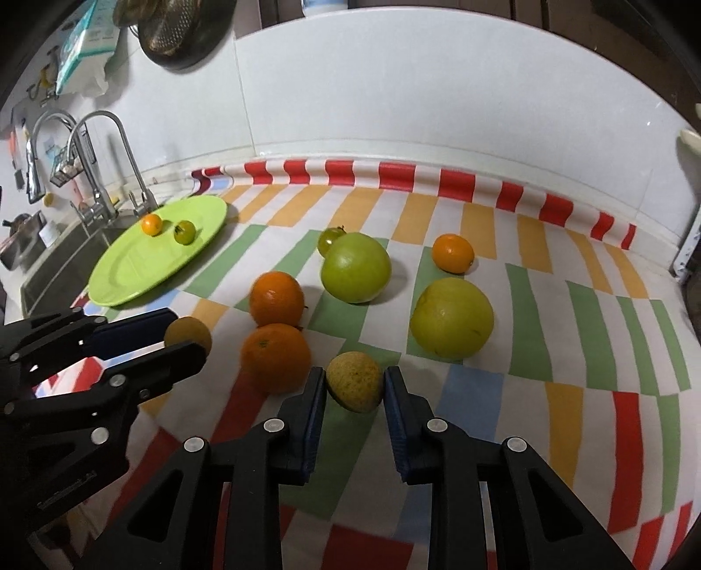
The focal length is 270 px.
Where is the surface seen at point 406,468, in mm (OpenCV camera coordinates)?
(15, 48, 66)

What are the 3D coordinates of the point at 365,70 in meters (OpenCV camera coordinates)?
(0.013, -0.272, 0.232)

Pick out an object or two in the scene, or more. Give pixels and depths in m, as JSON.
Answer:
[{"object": "striped cloth", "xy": [547, 307], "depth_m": 0.183}, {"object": "speckled yellow-brown fruit", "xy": [355, 386], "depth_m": 0.106}]

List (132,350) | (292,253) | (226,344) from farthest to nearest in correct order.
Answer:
(292,253)
(226,344)
(132,350)

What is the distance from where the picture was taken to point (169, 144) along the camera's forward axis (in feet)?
1.236

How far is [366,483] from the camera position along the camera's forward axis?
0.382 feet

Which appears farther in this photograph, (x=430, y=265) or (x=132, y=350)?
(x=430, y=265)

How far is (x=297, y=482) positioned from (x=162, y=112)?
60.1 centimetres

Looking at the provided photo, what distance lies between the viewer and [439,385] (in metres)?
0.152

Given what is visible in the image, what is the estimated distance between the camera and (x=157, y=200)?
43.0cm

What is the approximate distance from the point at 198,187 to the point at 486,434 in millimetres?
552

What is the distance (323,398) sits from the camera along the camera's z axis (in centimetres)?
10.7

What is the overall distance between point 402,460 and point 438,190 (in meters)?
0.307

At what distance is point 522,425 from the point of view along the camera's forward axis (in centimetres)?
12.6

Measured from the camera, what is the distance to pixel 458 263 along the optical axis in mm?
202

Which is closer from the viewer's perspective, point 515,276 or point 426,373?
point 426,373

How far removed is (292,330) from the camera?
15.0 centimetres

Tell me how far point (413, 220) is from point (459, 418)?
0.671ft
